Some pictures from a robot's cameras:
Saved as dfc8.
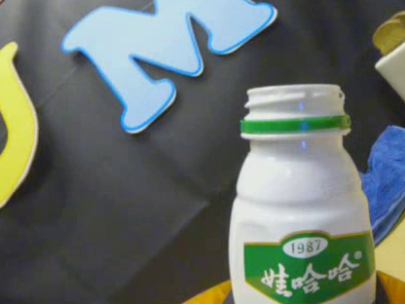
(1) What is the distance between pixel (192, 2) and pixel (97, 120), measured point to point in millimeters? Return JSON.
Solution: {"value_mm": 284}
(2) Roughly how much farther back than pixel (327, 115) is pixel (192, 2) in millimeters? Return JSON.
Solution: {"value_mm": 416}
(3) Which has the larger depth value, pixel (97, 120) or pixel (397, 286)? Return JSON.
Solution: {"value": "pixel (97, 120)"}
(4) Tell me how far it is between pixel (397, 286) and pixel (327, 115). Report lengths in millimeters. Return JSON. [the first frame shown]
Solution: {"value_mm": 91}
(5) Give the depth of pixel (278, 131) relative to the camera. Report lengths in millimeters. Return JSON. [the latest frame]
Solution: {"value_mm": 92}
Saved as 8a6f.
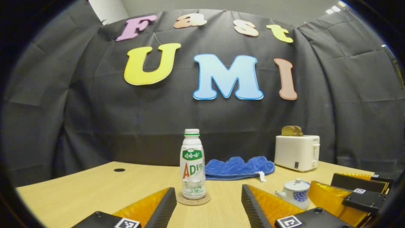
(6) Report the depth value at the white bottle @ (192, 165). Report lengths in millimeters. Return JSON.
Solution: {"value_mm": 293}
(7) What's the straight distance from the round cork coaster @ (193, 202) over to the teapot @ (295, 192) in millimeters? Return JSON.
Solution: {"value_mm": 229}
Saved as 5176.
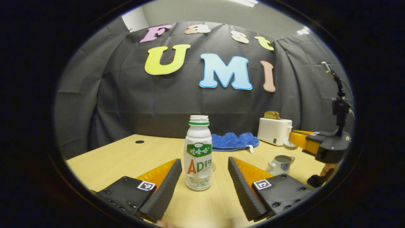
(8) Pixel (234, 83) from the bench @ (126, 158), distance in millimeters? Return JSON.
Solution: {"value_mm": 735}
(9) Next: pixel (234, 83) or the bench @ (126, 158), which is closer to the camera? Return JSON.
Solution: {"value": "bench @ (126, 158)"}
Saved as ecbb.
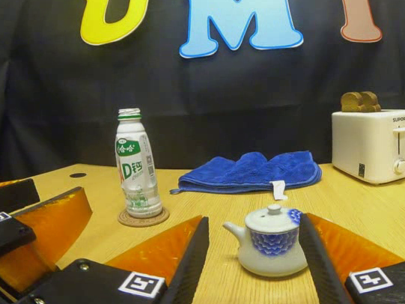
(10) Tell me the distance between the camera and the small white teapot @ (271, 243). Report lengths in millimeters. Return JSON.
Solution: {"value_mm": 187}
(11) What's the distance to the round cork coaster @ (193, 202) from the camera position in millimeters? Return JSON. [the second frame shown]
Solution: {"value_mm": 265}
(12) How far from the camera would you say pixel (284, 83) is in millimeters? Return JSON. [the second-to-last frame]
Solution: {"value_mm": 623}
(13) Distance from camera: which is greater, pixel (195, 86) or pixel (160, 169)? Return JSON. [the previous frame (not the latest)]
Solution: {"value": "pixel (195, 86)"}
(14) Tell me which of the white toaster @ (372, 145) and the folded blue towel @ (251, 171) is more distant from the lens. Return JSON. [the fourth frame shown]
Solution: {"value": "folded blue towel"}
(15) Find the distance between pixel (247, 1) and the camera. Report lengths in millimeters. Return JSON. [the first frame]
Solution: {"value_mm": 497}
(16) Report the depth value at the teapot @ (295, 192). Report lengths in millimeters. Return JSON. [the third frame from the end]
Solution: {"value_mm": 170}
